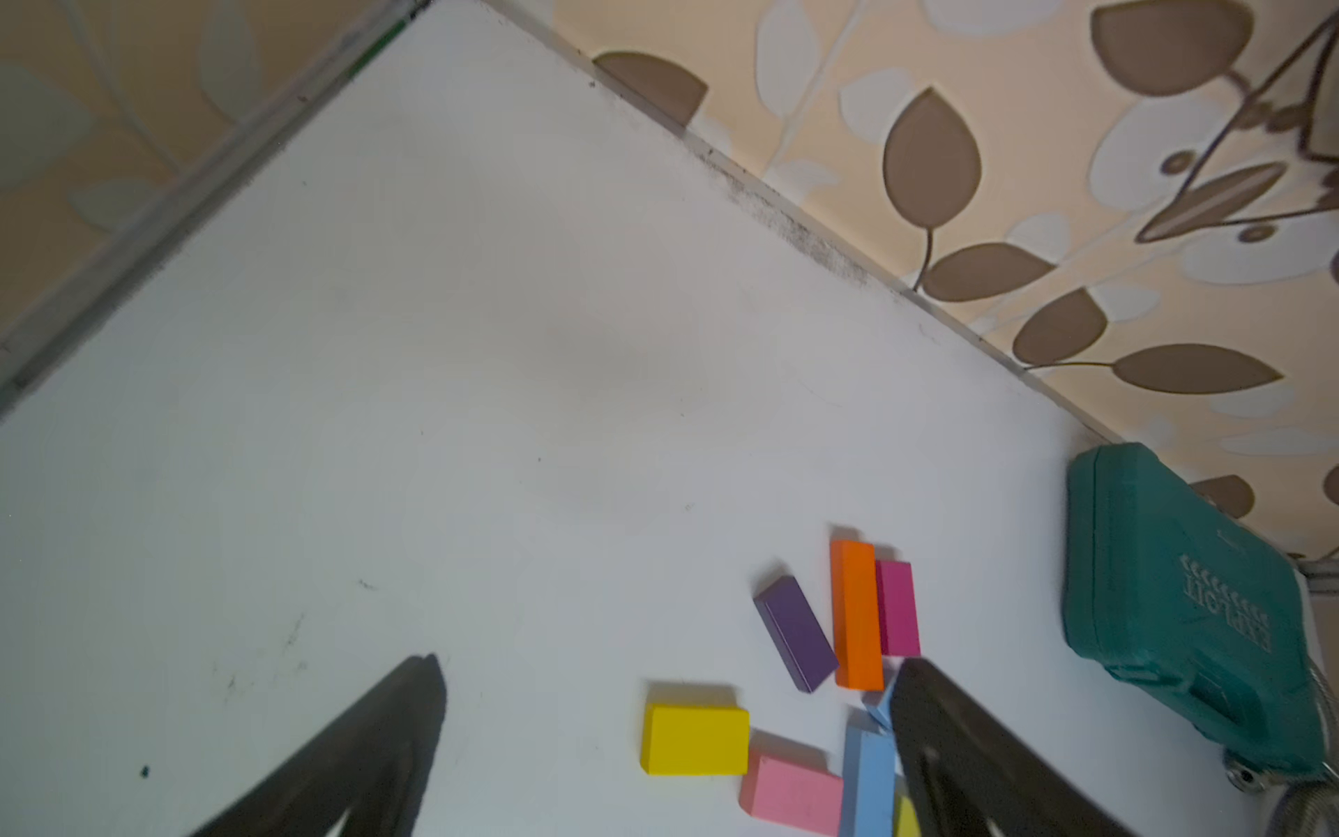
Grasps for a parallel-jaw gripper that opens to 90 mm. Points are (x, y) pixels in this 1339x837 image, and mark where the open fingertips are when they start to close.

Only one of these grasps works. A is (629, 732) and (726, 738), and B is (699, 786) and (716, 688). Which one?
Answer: B

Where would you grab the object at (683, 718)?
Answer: [[690, 793], [695, 680]]

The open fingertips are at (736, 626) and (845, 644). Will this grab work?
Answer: No

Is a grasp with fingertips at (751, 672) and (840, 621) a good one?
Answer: No

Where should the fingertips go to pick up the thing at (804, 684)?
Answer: [[763, 656], [818, 609]]

